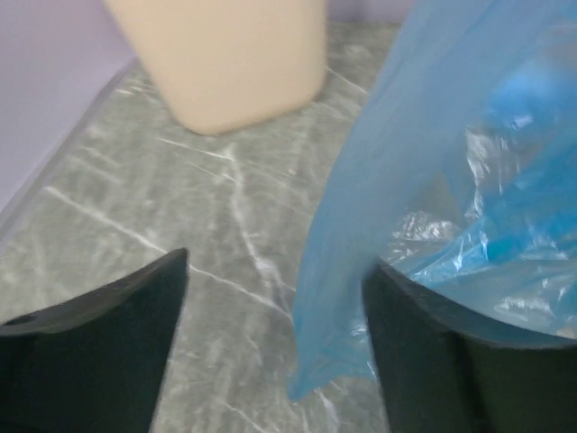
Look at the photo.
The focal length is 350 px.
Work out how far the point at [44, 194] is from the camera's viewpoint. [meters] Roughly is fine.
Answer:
0.39 meters
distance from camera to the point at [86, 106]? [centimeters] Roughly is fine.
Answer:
46 centimeters
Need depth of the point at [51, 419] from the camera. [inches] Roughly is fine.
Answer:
3 inches
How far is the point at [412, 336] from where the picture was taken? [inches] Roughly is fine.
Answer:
3 inches
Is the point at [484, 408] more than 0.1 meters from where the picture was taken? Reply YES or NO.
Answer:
NO
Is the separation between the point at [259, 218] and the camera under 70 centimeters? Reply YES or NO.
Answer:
YES
